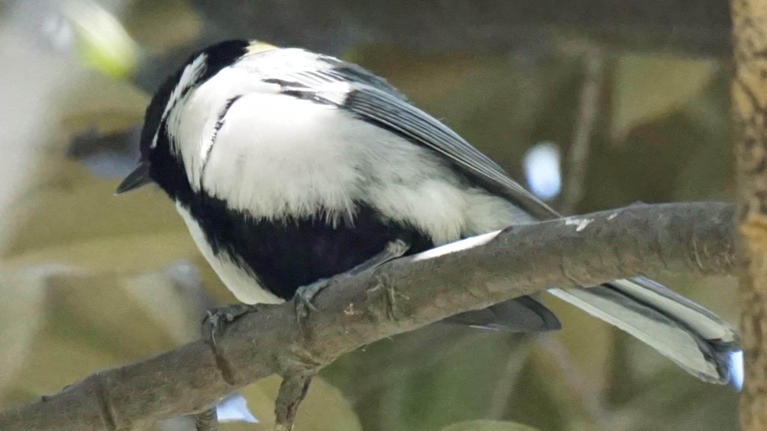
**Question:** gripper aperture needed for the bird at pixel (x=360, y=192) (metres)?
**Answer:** 0.045 metres

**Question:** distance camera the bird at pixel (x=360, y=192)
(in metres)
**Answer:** 0.267 metres

